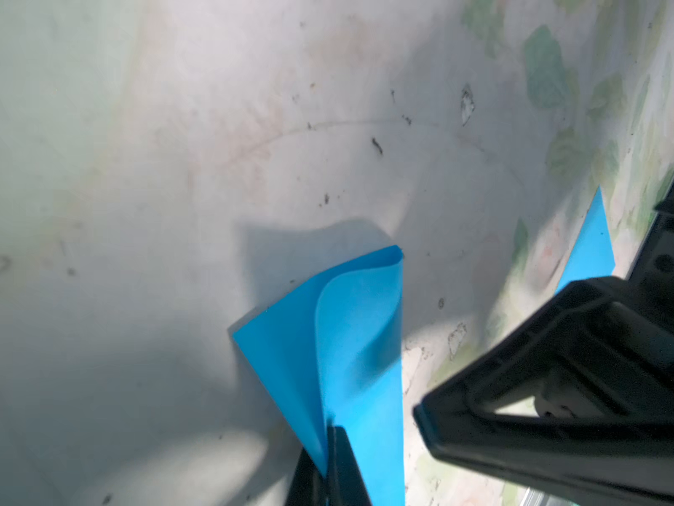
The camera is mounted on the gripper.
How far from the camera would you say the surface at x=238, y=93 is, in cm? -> 6.4
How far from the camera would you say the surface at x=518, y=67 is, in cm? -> 12.7
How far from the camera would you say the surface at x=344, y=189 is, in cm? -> 8.4
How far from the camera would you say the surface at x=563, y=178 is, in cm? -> 17.6
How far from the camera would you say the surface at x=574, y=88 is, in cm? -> 16.2
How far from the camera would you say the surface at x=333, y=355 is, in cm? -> 9.0
